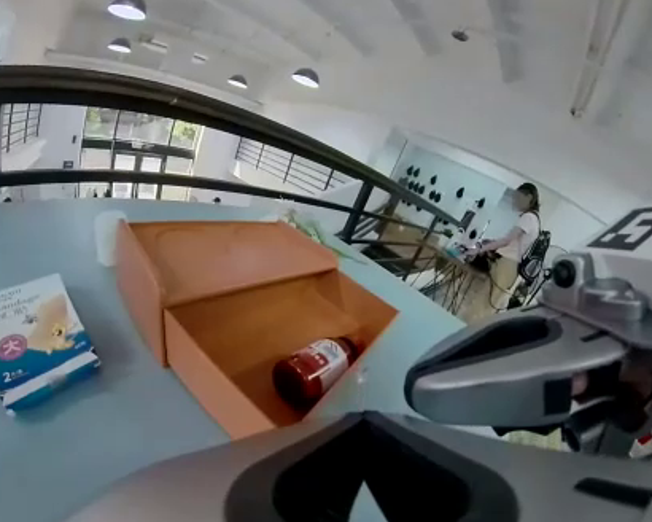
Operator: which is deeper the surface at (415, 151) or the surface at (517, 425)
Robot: surface at (415, 151)
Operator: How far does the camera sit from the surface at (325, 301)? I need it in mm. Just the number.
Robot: 366
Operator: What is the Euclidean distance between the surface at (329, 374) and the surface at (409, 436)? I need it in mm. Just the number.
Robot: 124
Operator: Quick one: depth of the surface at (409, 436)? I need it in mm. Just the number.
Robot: 68
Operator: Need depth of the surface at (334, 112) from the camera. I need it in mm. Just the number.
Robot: 4631
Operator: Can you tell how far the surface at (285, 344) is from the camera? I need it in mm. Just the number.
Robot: 256
